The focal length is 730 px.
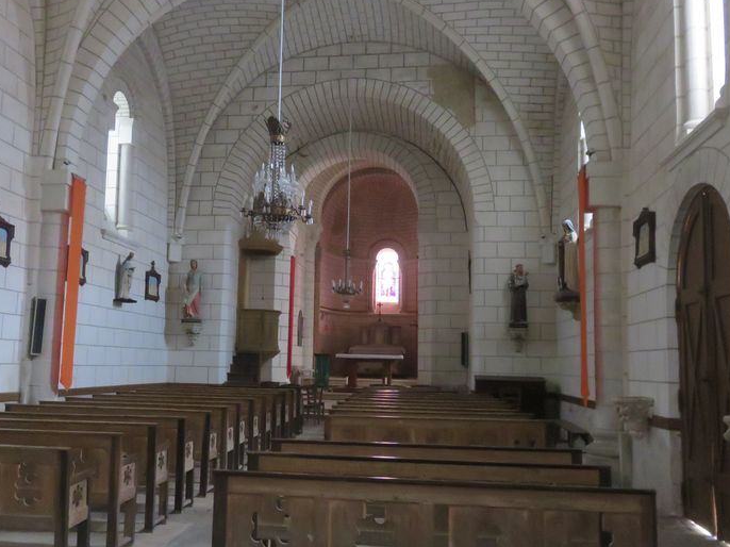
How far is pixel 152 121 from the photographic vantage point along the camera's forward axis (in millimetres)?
12864

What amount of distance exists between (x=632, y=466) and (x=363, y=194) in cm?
1952

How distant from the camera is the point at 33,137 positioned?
9.09m

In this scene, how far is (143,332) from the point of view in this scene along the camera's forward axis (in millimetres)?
12664

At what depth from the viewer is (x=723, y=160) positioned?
5579 mm

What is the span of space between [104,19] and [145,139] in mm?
3303

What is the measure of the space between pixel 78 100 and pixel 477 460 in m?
7.38

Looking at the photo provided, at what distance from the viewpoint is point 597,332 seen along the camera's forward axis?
27.8 feet

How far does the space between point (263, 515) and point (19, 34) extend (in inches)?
306

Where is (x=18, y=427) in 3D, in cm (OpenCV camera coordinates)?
(-262, 116, 540)

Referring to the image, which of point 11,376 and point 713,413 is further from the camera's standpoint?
point 11,376

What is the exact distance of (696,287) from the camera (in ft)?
20.9

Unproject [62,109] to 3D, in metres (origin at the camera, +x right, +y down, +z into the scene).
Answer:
(-3.88, -2.11, 9.16)

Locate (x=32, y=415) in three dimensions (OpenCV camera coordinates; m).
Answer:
(-2.86, 1.22, 6.14)

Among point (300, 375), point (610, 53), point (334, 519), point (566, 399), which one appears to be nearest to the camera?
point (334, 519)

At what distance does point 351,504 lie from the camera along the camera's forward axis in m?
3.32

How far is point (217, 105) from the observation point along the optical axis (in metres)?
13.4

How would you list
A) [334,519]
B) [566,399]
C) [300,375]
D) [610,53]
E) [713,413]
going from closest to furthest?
[334,519] → [713,413] → [610,53] → [566,399] → [300,375]

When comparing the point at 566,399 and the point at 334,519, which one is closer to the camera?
the point at 334,519

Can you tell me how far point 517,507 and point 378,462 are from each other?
101cm

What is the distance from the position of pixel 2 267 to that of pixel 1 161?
1256 millimetres

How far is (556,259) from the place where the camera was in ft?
41.5
